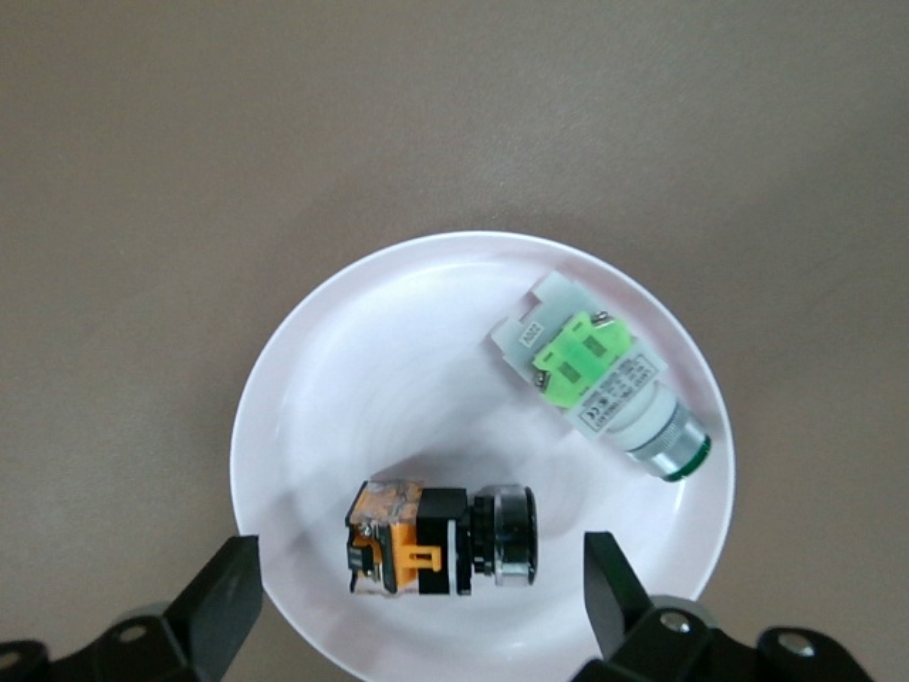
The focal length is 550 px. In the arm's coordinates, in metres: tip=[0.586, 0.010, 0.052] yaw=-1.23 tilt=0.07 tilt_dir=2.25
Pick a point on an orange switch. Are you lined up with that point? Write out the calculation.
Orange switch: pixel (442, 539)
Spot straight below the gripper: (431, 501)
Error right in the picture ≈ 0.004 m
Error up in the picture ≈ -0.010 m
Picture right, in the arm's axes = (cos(yaw), sin(yaw)) = (cos(-1.23), sin(-1.23)) = (0.334, -0.942)
Picture up, in the arm's axes = (-sin(yaw), cos(yaw)) = (0.942, 0.334)
Move = error right * picture right + error up * picture up = 0.004 * (0.334, -0.942) + (-0.010) * (0.942, 0.334) = (-0.008, -0.007) m
Goal = tip + move = (0.586, 0.010) + (-0.008, -0.007) = (0.578, 0.003) m
Length of the move = sqrt((-0.008)^2 + (-0.007)^2) = 0.011 m
Lined up (within 0.02 m)? 0.011 < 0.02, so yes
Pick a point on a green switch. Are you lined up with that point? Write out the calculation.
Green switch: pixel (604, 377)
Spot straight below the gripper: (431, 501)
Error right in the picture ≈ 0.058 m
Error up in the picture ≈ 0.045 m
Picture right, in the arm's axes = (cos(yaw), sin(yaw)) = (cos(-1.23), sin(-1.23)) = (0.334, -0.942)
Picture up, in the arm's axes = (-sin(yaw), cos(yaw)) = (0.942, 0.334)
Move = error right * picture right + error up * picture up = 0.058 * (0.334, -0.942) + 0.045 * (0.942, 0.334) = (0.062, -0.040) m
Goal = tip + move = (0.586, 0.010) + (0.062, -0.040) = (0.648, -0.030) m
Length of the move = sqrt(0.062^2 + (-0.040)^2) = 0.074 m
Lined up (within 0.02 m)? 0.074 >= 0.02, so no
